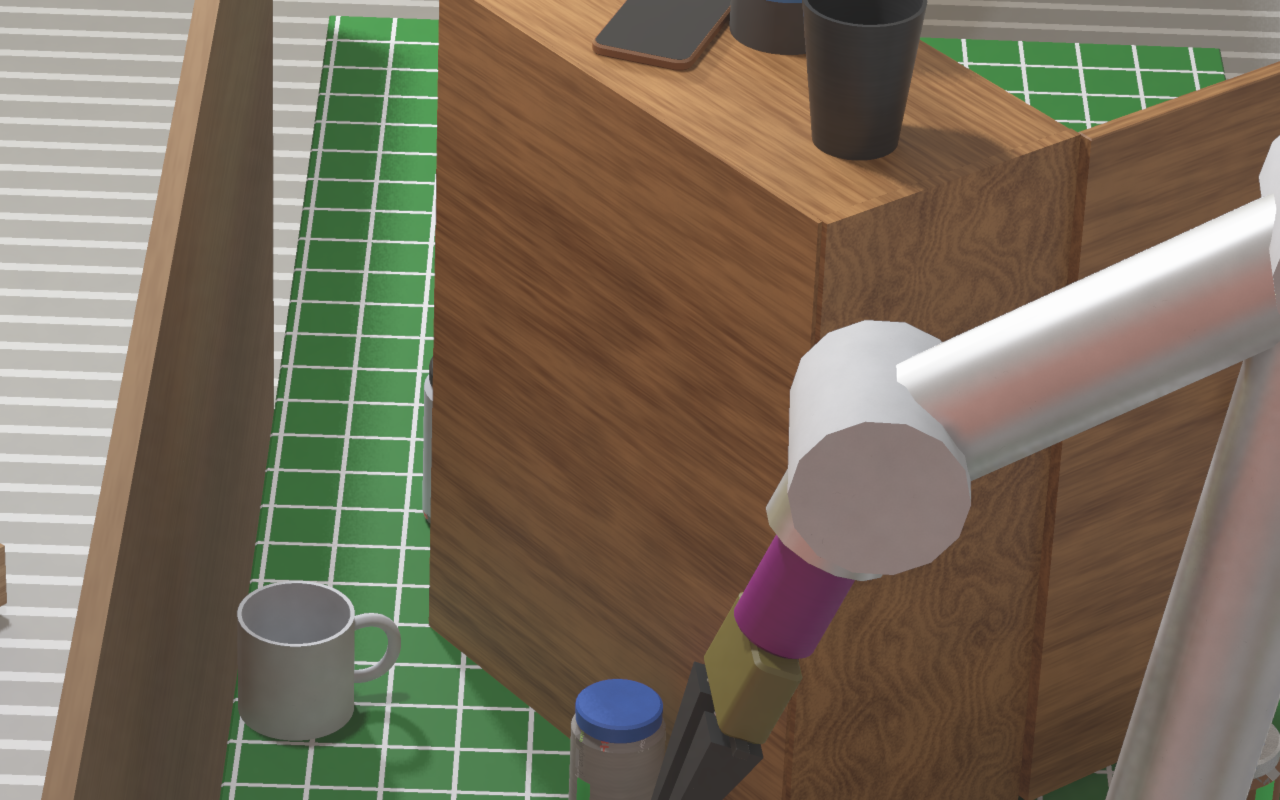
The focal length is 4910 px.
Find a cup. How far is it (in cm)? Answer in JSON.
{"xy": [860, 72], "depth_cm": 320.6}
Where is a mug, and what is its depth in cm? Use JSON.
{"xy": [302, 659], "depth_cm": 357.3}
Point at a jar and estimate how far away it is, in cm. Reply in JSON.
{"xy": [616, 742], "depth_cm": 342.9}
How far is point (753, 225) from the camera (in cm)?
323.5
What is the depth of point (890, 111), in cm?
323.3
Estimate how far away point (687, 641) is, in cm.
345.3
